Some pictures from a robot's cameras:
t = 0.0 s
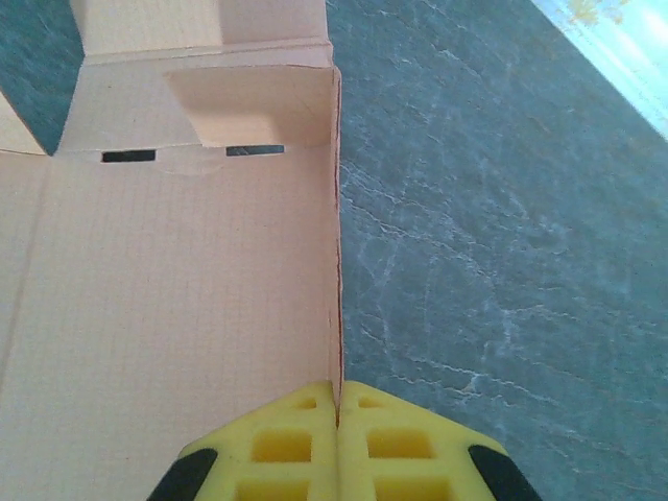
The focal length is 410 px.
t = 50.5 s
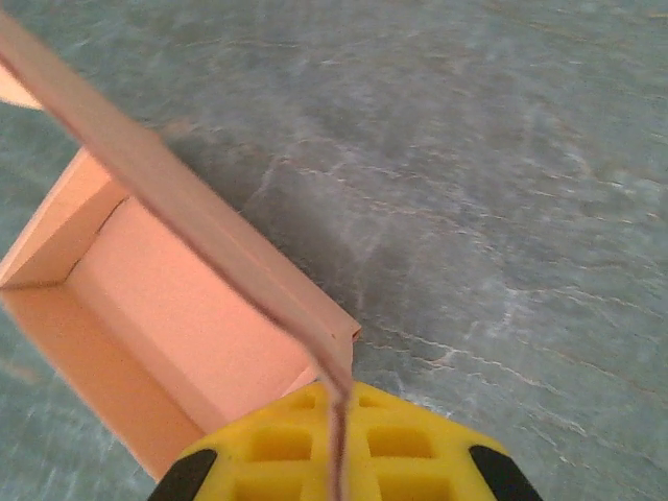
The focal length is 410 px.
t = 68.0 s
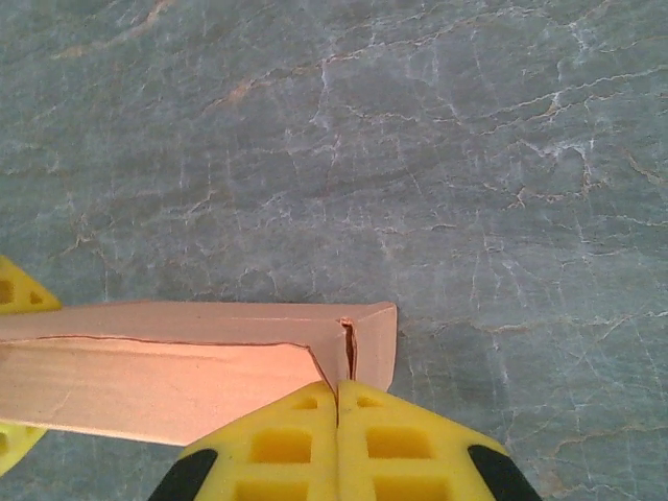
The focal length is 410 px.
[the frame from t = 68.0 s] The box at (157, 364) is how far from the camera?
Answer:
Depth: 114 millimeters.
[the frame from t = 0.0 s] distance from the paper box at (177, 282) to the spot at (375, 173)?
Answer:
Just about 124 millimeters.
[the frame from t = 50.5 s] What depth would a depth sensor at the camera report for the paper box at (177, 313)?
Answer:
It's roughly 222 millimeters from the lens.
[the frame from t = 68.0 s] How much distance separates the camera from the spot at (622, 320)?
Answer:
Close to 190 millimeters.
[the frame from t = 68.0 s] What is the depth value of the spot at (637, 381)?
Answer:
Estimated at 184 millimeters.
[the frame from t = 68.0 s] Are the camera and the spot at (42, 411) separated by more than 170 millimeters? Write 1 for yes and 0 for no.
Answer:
0
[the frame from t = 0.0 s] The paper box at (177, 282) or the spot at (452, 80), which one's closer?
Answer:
That would be the paper box at (177, 282).
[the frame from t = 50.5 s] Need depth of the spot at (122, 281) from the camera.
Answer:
Roughly 226 millimeters from the viewpoint.
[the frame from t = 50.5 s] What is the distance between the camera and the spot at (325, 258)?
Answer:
Somewhere near 221 millimeters.
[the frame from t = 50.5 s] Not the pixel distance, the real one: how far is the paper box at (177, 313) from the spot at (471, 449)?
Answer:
I'd say 192 millimeters.
